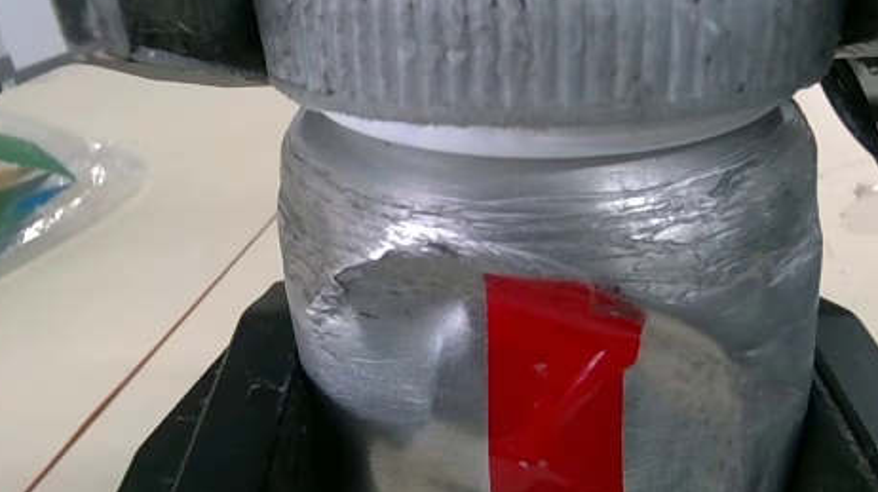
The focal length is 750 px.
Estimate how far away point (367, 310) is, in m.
0.06
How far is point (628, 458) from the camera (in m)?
0.06
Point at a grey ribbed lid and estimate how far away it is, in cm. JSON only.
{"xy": [591, 8], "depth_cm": 4.9}
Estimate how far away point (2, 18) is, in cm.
77.1
